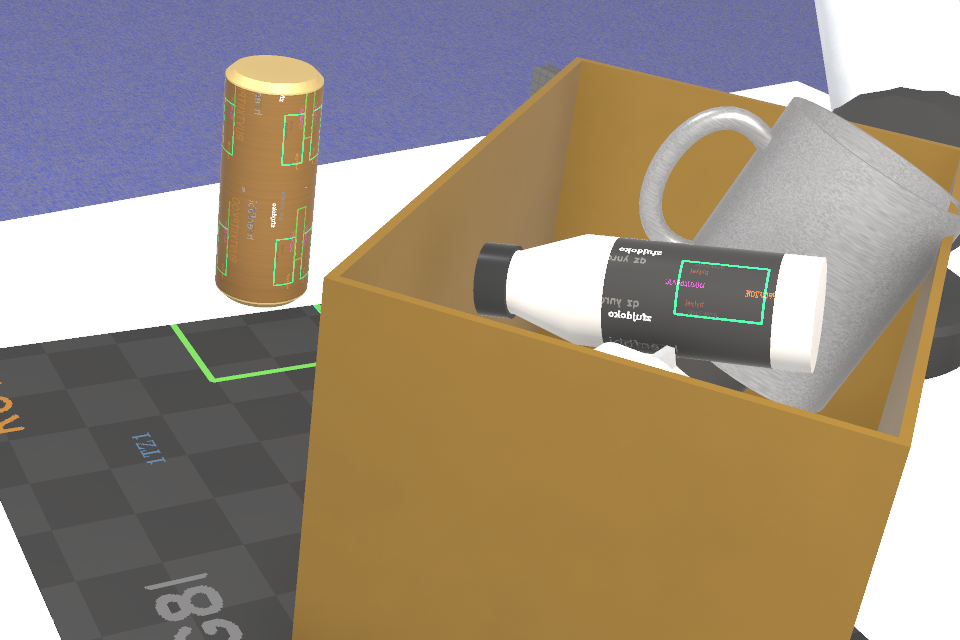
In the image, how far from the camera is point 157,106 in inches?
116.15

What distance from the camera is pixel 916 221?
0.594 meters

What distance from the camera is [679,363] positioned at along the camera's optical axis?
70.9cm

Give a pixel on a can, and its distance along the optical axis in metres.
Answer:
(267, 179), 0.797 metres

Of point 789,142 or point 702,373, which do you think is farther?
point 702,373

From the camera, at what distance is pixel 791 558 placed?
0.485 metres

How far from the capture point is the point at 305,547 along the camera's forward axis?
55.7cm

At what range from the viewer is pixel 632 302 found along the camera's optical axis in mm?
561

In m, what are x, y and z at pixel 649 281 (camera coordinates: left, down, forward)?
(-0.064, -0.015, 0.560)

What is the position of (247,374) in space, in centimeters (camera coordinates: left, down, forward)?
(12.1, 2.8, 76.9)

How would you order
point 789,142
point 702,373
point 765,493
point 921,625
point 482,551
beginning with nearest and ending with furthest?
1. point 765,493
2. point 482,551
3. point 789,142
4. point 921,625
5. point 702,373

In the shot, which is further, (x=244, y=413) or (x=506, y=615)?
(x=244, y=413)

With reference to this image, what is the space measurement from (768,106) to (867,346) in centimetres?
15.3

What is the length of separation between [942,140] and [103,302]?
46.7 centimetres

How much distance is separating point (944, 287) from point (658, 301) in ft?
1.319

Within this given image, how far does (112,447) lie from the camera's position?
696mm

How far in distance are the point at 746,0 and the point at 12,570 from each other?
391.9 cm

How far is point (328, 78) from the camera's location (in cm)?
322.5
